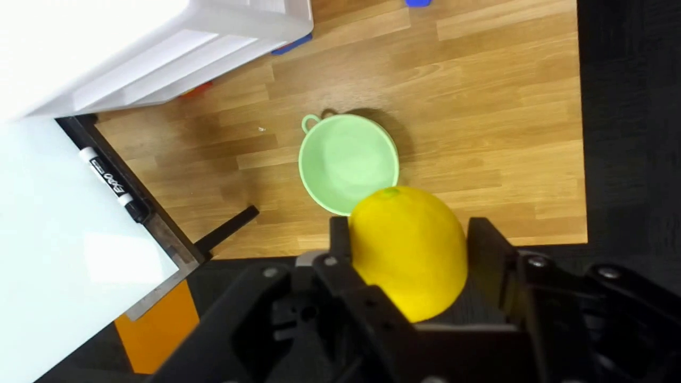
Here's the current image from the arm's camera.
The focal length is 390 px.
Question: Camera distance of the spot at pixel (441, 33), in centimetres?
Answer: Its depth is about 53.5 centimetres.

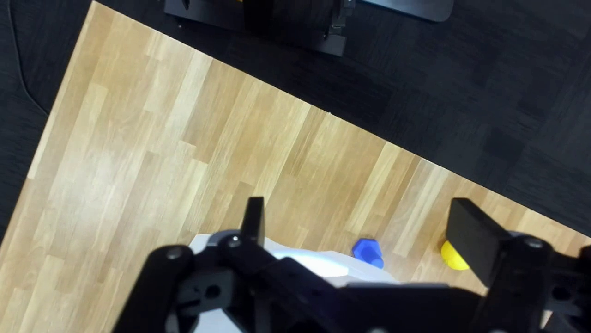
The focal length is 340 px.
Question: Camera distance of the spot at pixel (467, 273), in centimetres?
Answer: Its depth is about 59.9 centimetres.

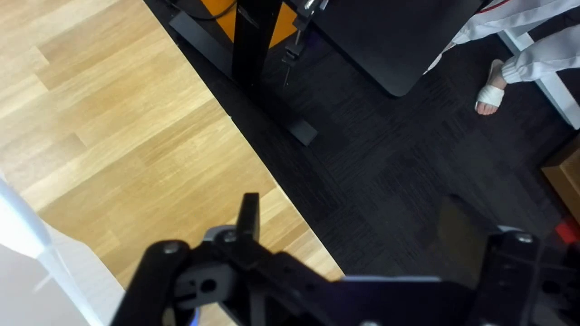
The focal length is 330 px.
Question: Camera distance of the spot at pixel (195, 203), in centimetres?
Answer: Its depth is about 39.1 centimetres.

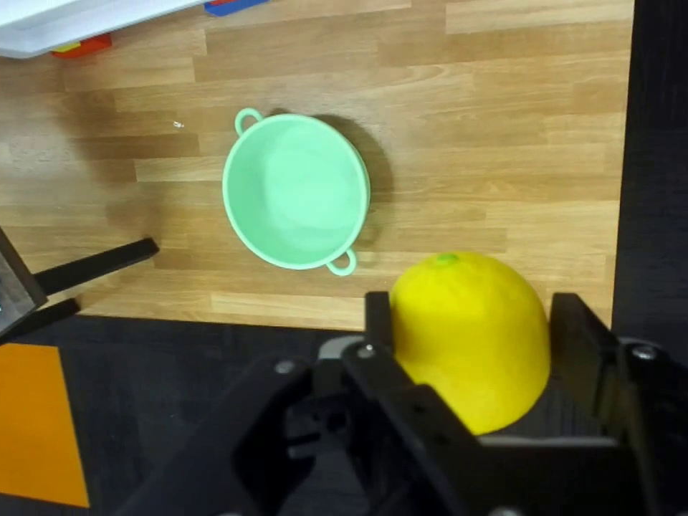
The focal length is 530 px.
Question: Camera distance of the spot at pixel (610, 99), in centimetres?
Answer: Its depth is about 47.0 centimetres.

